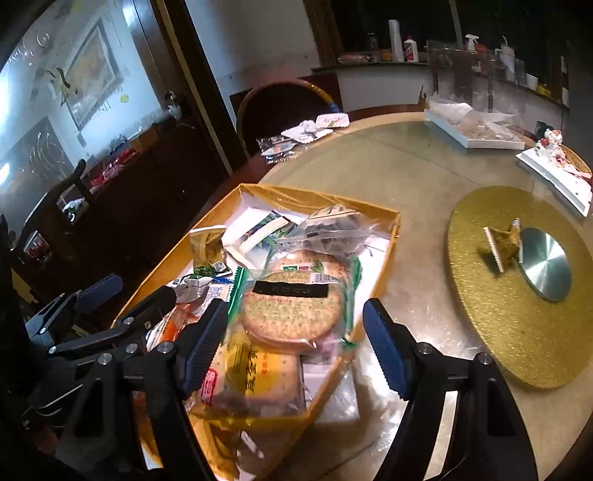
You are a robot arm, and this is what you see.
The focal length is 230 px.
(1) farther from camera: the point at (483, 182) or the point at (321, 309)?
Solution: point at (483, 182)
(2) farther from camera: the point at (231, 405) or the point at (222, 133)?
Solution: point at (222, 133)
(3) farther from camera: the point at (326, 431) or the point at (321, 76)?
Solution: point at (321, 76)
(4) Let me know the depth of the point at (198, 370). Answer in centimetres. Digits only.
Solution: 7.2
